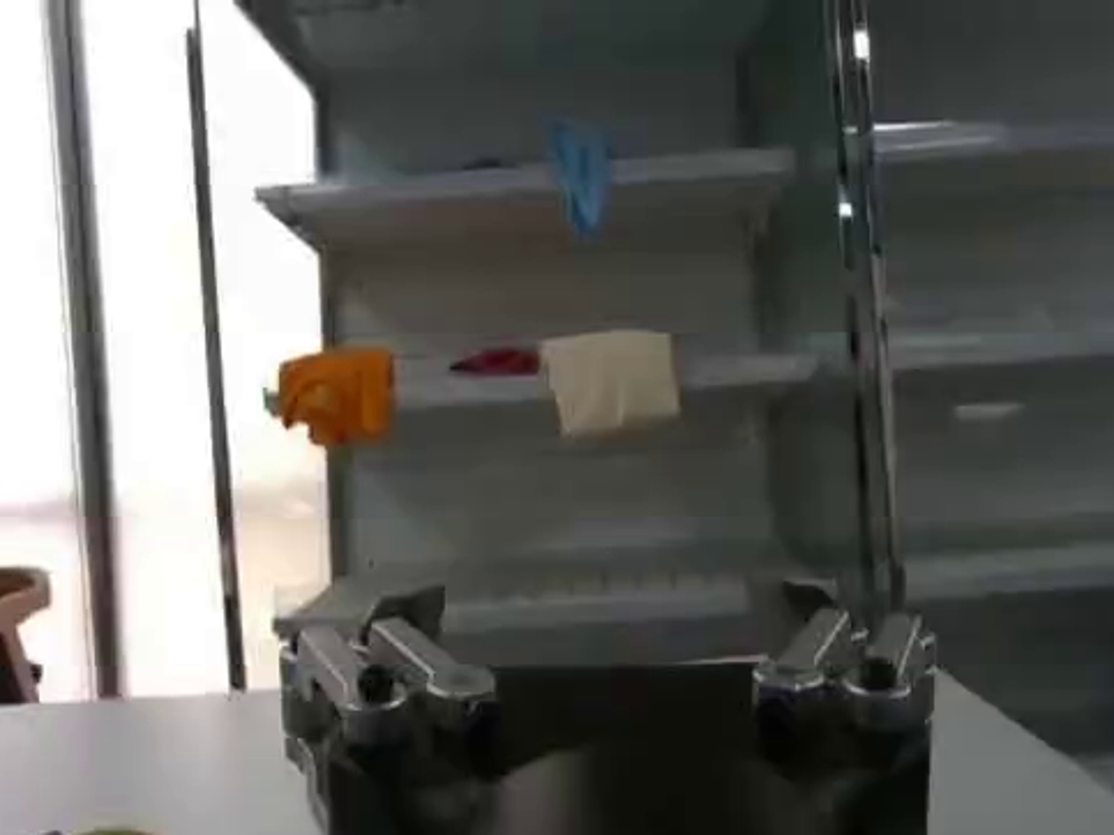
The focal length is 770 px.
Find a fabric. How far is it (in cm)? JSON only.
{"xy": [612, 372], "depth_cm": 120.5}
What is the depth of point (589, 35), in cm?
151.1
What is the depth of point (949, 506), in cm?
154.3
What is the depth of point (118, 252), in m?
1.854
